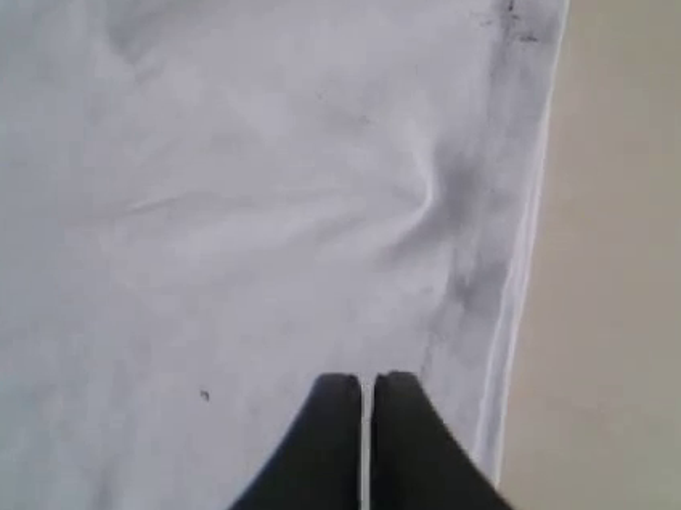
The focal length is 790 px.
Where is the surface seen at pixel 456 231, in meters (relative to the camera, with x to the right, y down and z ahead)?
(0.040, -0.008, 0.273)

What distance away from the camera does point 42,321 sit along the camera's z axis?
0.892ft

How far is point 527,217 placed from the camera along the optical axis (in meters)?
0.273

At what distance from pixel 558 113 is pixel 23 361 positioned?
202 mm

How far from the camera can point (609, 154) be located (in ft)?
0.904

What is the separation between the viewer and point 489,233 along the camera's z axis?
27.3cm

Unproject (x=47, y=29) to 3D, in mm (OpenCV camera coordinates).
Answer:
(-105, -81, 286)

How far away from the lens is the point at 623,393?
0.265 meters

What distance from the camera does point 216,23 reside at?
28.5cm

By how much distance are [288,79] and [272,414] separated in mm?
117

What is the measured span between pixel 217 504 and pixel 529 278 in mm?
127

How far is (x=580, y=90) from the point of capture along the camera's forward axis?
0.915ft

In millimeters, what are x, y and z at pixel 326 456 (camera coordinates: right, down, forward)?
(-2, 23, 92)

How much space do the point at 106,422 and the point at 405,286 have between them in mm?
108

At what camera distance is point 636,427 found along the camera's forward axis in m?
0.263

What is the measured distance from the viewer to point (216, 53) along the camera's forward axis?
0.284m

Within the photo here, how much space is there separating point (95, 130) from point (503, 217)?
0.146 metres

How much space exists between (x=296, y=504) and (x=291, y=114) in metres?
0.213
